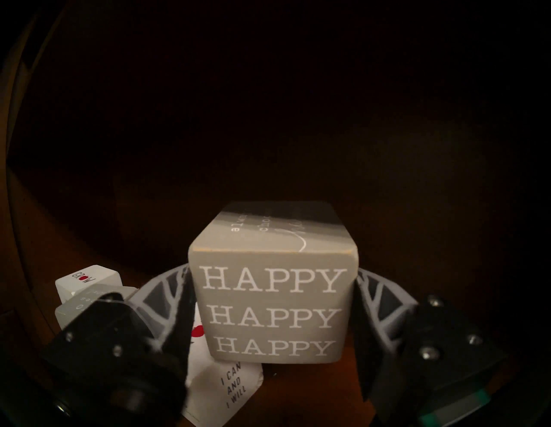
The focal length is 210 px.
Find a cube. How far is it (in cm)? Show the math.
Pixel: (274, 266)
Opposite edges: (194, 282), (353, 282)
Span in the image = 353 − 194 = 159 px
True span ≈ 7.2 cm
Distance = focal length × true span / span in the image = 210 × 7.2 / 159 = 9.5 cm
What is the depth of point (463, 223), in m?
0.22
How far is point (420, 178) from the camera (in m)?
0.24
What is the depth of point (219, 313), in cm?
9.7
